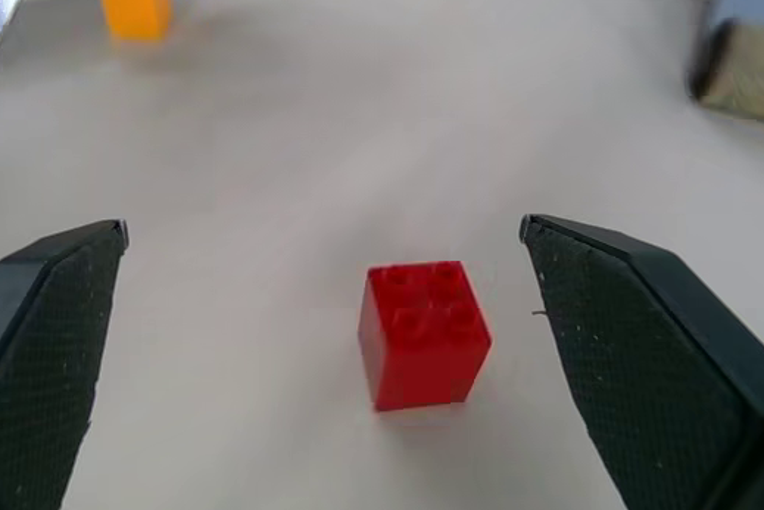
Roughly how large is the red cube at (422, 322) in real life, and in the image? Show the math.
True size ≈ 4.6 cm
Edge pixels: (415, 264), (433, 405)
Size in the image = sqrt((433 - 415)^2 + (405 - 264)^2) = 142 px
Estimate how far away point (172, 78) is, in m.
0.33
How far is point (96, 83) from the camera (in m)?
0.32
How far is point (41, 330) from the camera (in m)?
0.07
